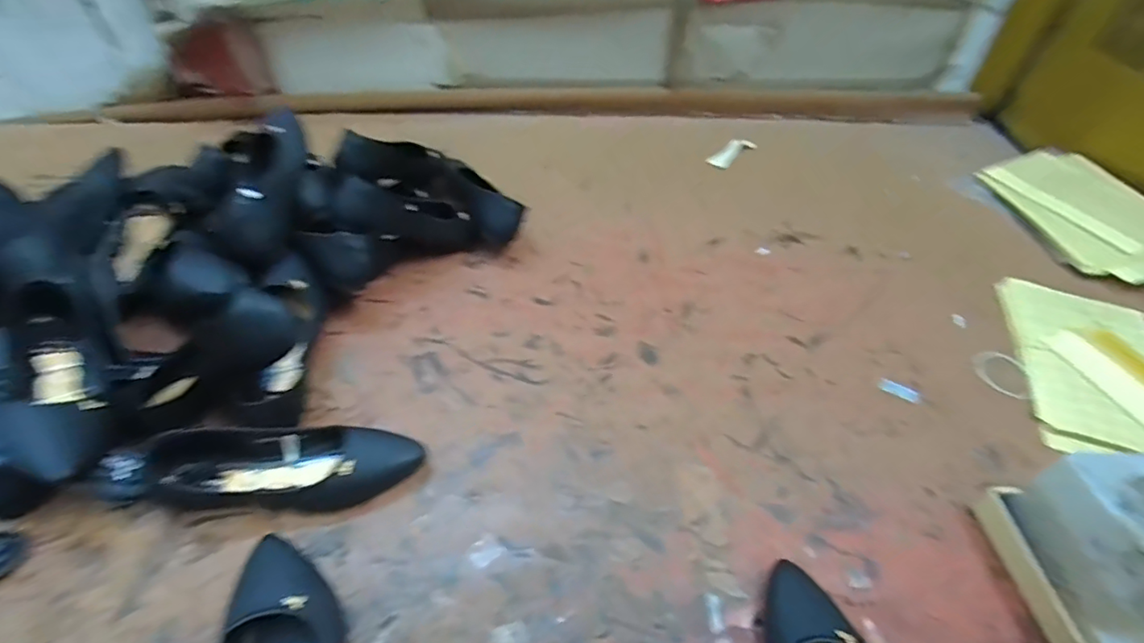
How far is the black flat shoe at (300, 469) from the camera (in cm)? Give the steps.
Opposite edges: (143, 468), (418, 468)
Real size parallel to the image plane: about 26.4 cm
Apparent size = 418 - 143 = 275 px
Focal length: about 540 px
Depth = focal length * real size / apparent size = 540 * 26.4 / 275 = 51.8 cm
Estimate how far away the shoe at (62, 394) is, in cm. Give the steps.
Opposite edges: (55, 282), (55, 484)
Real size parallel to the image plane: about 20.2 cm
Apparent size = 484 - 282 = 202 px
Depth = focal length * real size / apparent size = 540 * 20.2 / 202 = 54.0 cm
